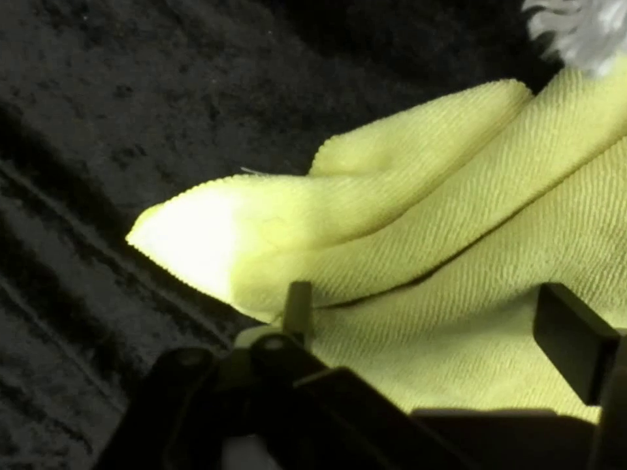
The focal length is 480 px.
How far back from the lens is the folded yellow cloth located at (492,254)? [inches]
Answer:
6 inches
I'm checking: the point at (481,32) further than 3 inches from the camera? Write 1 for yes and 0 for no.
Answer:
1
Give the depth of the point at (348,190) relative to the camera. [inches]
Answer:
6 inches
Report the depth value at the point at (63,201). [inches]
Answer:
7 inches
